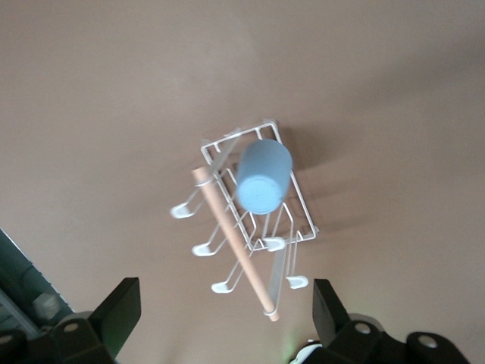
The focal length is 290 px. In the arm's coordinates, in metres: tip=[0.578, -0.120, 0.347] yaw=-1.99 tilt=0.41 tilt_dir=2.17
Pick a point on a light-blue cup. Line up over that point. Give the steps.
Light-blue cup: at (263, 178)
Going straight down, the gripper lands at: (273, 165)
Error right in the picture ≈ -0.009 m
Error up in the picture ≈ -0.009 m
Picture right, in the arm's axes = (cos(yaw), sin(yaw)) = (cos(-1.99), sin(-1.99)) = (-0.407, -0.913)
Picture up, in the arm's axes = (-sin(yaw), cos(yaw)) = (0.913, -0.407)
Move = error right × picture right + error up × picture up = -0.009 × (-0.407, -0.913) + (-0.009) × (0.913, -0.407) = (-0.005, 0.012) m
Target = tip + move = (0.578, -0.120) + (-0.005, 0.012) = (0.573, -0.108) m
Distance to move = √((-0.005)² + 0.012²) = 0.013 m
Lined up already (within 0.02 m)? 0.013 < 0.02, so yes
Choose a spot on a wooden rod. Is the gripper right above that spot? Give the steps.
Wooden rod: at (231, 227)
Going straight down, the gripper lands at: (273, 165)
Error right in the picture ≈ -0.047 m
Error up in the picture ≈ -0.072 m
Picture right, in the arm's axes = (cos(yaw), sin(yaw)) = (cos(-1.99), sin(-1.99)) = (-0.407, -0.913)
Picture up, in the arm's axes = (-sin(yaw), cos(yaw)) = (0.913, -0.407)
Move = error right × picture right + error up × picture up = -0.047 × (-0.407, -0.913) + (-0.072) × (0.913, -0.407) = (-0.047, 0.072) m
Target = tip + move = (0.578, -0.120) + (-0.047, 0.072) = (0.531, -0.048) m
Distance to move = √((-0.047)² + 0.072²) = 0.086 m
Lined up (within 0.02 m)? 0.086 ≥ 0.02, so no
